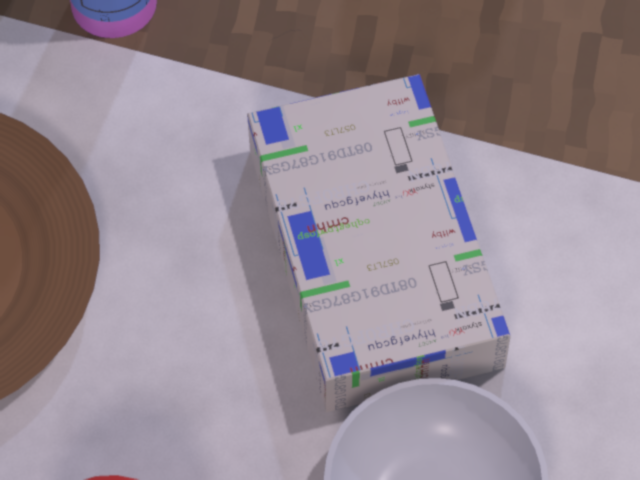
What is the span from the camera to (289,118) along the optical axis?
102.3 cm

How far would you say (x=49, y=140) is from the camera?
41.16 inches

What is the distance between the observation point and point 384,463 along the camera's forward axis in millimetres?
963

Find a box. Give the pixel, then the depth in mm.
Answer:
[376, 241], 987 mm

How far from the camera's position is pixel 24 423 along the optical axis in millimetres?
981

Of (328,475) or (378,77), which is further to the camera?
(378,77)

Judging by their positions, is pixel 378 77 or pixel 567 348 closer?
pixel 567 348

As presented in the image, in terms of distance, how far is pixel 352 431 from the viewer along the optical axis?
951mm

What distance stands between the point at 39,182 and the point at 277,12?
169mm

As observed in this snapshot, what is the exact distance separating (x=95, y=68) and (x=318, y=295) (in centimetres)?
20.5

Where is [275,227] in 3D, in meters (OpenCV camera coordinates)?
(-0.023, -0.006, 1.017)

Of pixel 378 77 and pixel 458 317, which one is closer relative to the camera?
pixel 458 317

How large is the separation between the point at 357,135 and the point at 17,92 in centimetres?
19.5

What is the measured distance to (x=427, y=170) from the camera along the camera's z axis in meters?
1.007

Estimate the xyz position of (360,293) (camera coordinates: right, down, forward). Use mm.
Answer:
(20, 26, 972)

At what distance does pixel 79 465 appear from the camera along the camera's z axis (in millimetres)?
970

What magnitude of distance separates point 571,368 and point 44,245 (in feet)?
0.903

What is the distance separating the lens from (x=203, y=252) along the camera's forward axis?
1.027 metres
